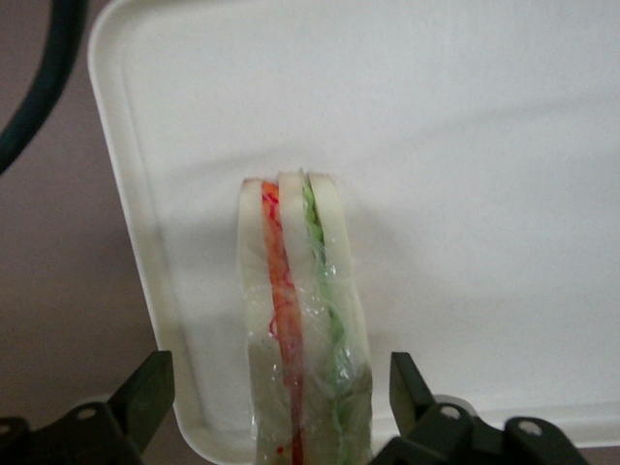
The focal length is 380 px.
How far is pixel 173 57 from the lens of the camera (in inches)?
7.46

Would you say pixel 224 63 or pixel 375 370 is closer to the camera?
pixel 224 63

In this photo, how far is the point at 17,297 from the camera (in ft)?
0.758

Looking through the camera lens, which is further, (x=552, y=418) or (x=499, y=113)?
(x=552, y=418)

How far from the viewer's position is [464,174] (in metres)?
0.192

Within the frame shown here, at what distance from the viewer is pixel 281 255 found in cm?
16.9

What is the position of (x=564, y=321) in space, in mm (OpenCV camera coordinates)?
(139, 46, 206)

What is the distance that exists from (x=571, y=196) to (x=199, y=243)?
19.8cm

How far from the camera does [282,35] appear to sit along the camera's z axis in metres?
0.183

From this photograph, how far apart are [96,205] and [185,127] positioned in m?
0.071

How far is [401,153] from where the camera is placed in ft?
0.629

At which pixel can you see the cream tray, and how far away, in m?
[464,146], 0.189 m

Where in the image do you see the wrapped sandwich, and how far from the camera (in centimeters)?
[290, 281], 16.2 centimeters

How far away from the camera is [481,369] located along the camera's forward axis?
0.215 m

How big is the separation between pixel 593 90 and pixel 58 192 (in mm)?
286

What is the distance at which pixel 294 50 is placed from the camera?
0.605 feet

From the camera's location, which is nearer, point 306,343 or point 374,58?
point 306,343

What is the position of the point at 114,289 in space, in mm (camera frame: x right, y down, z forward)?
(-119, 31, 224)

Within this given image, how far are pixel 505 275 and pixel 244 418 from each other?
0.175 meters
